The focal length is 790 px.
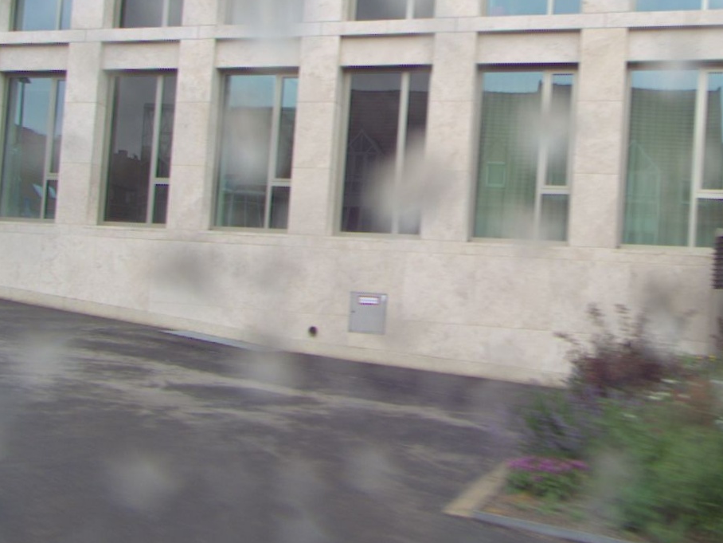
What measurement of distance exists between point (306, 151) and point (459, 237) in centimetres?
353

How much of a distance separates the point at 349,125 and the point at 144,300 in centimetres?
549

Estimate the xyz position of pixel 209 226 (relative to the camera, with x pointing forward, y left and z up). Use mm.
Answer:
(16619, 3033, 862)

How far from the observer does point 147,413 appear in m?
16.5

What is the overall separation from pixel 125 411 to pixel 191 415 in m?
1.45

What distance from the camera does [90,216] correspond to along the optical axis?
17598mm

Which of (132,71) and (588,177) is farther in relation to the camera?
(132,71)

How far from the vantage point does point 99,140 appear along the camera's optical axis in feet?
58.2

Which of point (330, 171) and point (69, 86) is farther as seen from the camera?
point (69, 86)

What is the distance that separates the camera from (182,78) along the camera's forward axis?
16.8 metres

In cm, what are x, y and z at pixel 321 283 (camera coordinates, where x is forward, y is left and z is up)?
(1534, 73, -22)

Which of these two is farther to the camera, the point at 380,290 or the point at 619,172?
the point at 380,290

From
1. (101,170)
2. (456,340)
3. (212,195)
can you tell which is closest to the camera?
(456,340)

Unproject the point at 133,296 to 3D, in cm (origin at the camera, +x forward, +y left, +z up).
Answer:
(1696, 461, -50)

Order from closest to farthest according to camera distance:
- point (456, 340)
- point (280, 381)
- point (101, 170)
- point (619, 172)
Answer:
point (280, 381) → point (619, 172) → point (456, 340) → point (101, 170)

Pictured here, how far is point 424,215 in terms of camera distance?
14901 millimetres

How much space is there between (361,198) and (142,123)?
5319 millimetres

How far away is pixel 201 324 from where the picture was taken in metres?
16.3

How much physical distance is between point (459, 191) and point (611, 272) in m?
3.11

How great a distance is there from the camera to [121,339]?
556 inches

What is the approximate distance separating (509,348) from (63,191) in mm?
10176

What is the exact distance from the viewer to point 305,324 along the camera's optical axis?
50.6 feet

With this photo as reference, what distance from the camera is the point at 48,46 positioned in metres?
18.3
